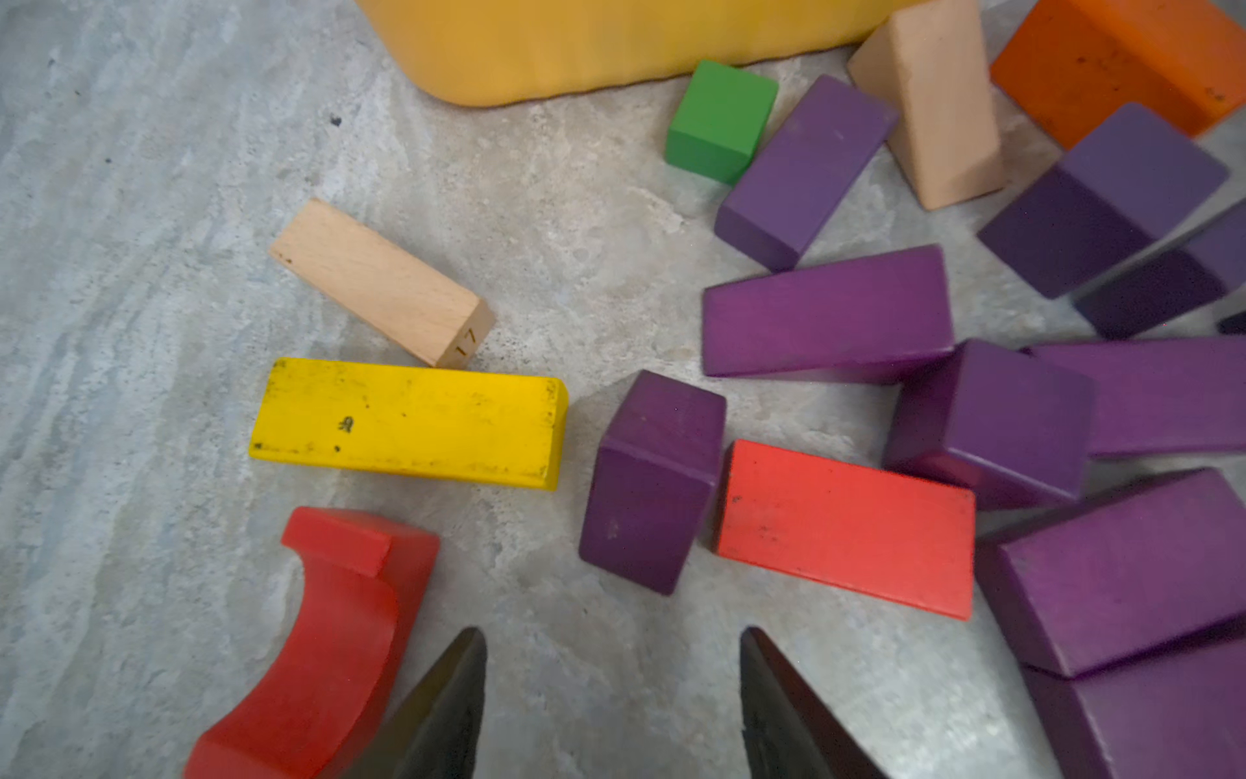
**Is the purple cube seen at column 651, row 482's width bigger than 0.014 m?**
yes

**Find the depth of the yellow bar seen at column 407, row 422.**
around 12.5 cm

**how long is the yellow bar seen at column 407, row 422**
around 9.1 cm

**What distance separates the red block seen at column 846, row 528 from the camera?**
around 11.0 cm

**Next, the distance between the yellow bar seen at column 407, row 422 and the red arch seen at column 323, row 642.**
around 5.6 cm

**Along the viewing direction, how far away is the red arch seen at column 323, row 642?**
around 11.3 cm

